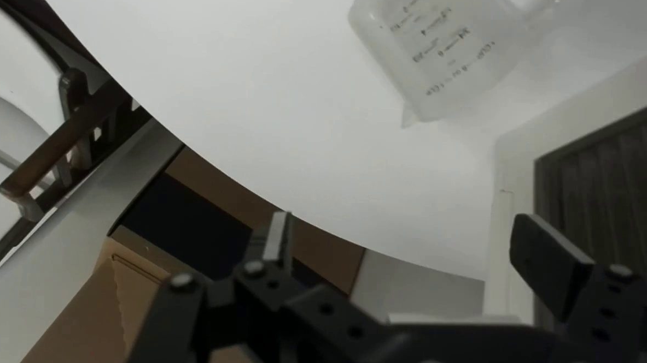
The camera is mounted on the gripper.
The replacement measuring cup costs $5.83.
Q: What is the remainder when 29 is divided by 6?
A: The remainder is 5.
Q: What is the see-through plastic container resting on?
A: A white tabletop.
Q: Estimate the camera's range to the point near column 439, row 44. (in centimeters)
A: 29.4
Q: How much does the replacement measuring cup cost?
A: The replacement measuring cup costs $5.83.
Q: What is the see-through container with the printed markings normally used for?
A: It is normally used for measuring out liquids or other ingredients.
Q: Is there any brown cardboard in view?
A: Yes, there is.
